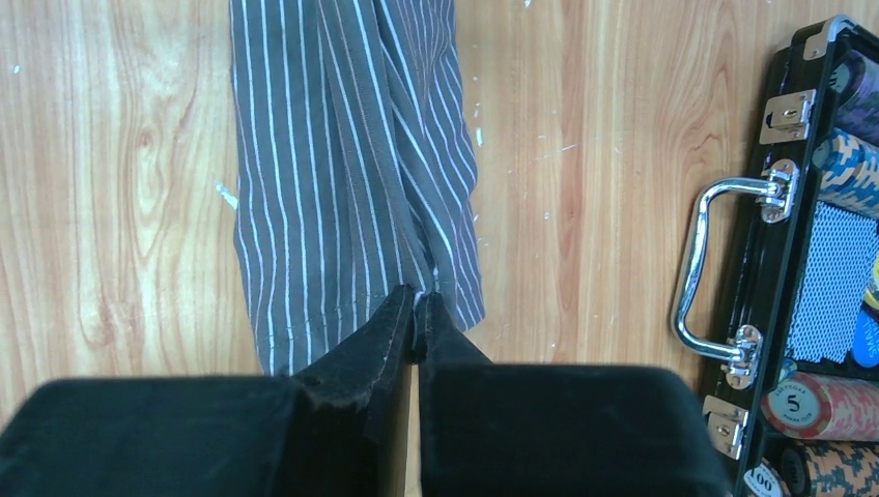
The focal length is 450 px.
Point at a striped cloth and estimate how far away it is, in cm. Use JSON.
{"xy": [358, 165], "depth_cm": 16.3}
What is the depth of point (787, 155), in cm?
25.0
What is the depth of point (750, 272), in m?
0.256
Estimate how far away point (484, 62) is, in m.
0.209
